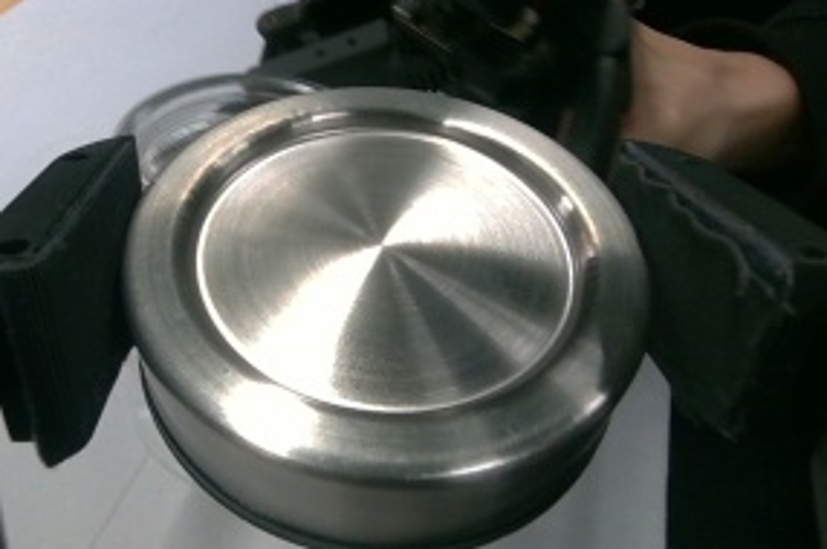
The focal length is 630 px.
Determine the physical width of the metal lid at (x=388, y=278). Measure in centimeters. About 6.5 cm.
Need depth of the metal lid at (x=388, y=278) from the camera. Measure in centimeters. About 8.5 cm.
